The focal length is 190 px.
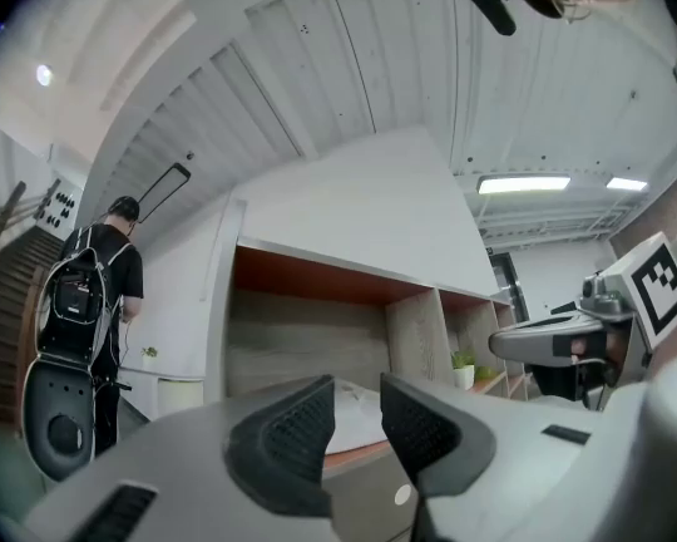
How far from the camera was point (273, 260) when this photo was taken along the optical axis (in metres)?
0.193

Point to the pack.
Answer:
(352, 407)

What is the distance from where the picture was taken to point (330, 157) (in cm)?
143.3

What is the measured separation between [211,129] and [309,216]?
124.2 cm

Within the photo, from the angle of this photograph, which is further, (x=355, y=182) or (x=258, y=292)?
(x=355, y=182)

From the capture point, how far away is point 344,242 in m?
1.049

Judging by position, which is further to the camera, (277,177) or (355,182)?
(277,177)

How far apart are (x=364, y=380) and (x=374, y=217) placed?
35.85 inches

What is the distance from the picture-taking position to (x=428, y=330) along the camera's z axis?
292 mm

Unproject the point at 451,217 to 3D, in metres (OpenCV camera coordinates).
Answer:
(0.603, -0.295, 0.899)

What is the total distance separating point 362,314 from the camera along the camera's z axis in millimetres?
364

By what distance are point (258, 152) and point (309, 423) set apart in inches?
79.49

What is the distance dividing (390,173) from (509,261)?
340.7 cm

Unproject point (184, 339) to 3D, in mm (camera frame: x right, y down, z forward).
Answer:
(-1260, 534, 1261)

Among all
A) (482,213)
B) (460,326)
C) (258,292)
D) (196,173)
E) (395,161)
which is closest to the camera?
(258,292)

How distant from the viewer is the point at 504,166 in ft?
5.027

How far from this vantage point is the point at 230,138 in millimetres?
1375

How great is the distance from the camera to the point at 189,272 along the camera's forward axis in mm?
1529
